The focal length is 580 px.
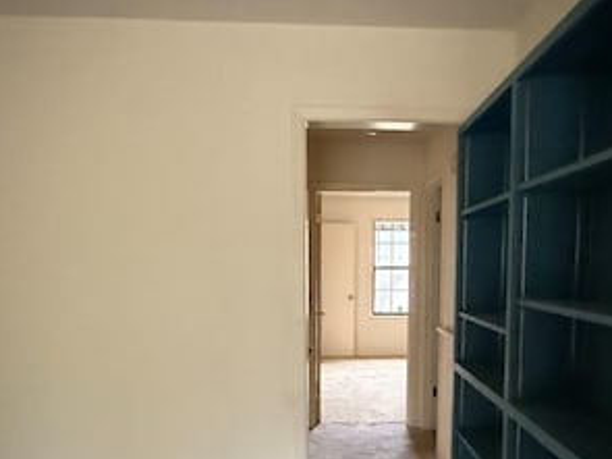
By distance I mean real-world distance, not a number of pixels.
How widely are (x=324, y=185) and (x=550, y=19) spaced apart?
126 inches

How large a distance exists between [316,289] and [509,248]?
3.63 m

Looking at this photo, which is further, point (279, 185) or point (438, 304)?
point (438, 304)

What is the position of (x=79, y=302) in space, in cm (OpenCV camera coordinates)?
(-105, 36, 281)

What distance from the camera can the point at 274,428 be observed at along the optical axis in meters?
2.72

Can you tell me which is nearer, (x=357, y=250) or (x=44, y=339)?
(x=44, y=339)

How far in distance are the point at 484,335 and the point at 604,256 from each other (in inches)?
38.9

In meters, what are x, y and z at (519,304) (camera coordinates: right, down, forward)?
(0.70, 0.25, 1.80)

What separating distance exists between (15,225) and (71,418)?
0.94 meters

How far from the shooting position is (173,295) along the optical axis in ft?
9.20

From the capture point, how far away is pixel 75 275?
2.82m

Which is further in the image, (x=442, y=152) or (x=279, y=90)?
(x=442, y=152)

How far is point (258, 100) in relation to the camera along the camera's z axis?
285 cm

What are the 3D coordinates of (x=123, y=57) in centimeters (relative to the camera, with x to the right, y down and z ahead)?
(-82, -76, 288)

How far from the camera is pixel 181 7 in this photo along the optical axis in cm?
276

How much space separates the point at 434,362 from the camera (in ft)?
16.2

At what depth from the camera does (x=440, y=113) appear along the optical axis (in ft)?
9.36

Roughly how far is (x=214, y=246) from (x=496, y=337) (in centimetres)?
142

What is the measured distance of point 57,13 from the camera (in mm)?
2859

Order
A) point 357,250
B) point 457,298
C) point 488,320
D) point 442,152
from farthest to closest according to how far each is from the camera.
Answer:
1. point 357,250
2. point 442,152
3. point 457,298
4. point 488,320

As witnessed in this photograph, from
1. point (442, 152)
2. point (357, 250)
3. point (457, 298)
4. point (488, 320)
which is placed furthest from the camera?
point (357, 250)

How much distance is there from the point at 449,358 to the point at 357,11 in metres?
2.27

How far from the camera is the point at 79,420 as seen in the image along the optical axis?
9.06ft
